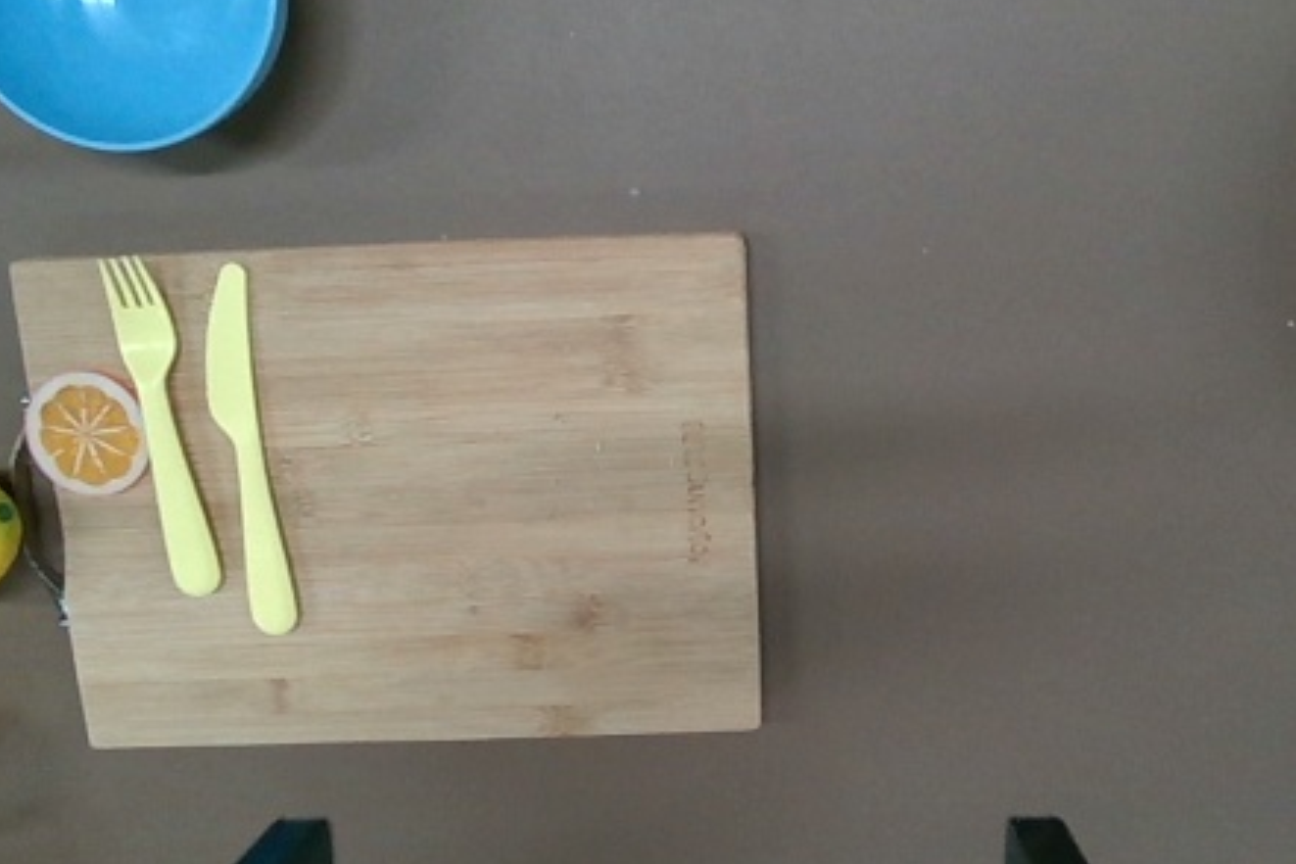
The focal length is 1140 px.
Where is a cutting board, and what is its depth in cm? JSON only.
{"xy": [509, 427], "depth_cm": 52.5}
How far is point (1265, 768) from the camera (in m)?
0.572
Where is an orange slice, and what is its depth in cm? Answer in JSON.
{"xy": [83, 436], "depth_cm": 52.2}
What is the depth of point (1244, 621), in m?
0.557
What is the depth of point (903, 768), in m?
0.572
